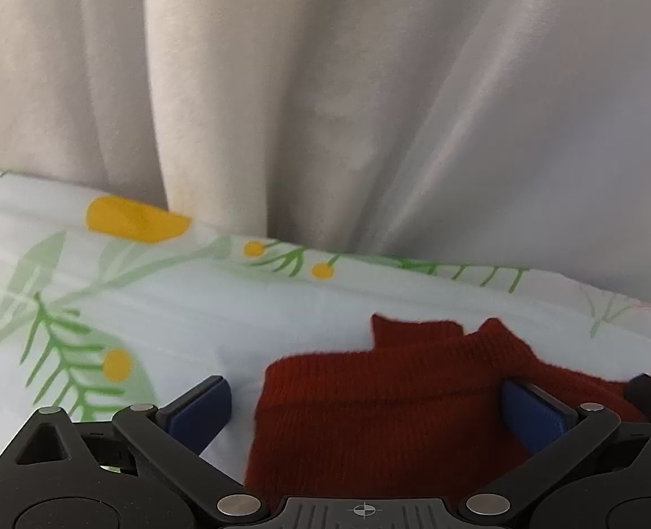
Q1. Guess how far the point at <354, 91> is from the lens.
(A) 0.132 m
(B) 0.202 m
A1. B

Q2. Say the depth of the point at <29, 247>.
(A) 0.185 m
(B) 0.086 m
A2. A

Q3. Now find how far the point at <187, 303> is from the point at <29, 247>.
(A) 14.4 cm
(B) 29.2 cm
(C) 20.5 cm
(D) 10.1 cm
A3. D

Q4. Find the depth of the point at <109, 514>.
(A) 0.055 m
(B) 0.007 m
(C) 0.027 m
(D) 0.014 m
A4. A

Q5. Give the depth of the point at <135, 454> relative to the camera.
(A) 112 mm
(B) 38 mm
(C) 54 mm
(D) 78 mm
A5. D

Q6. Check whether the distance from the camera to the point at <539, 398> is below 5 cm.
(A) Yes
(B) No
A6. B

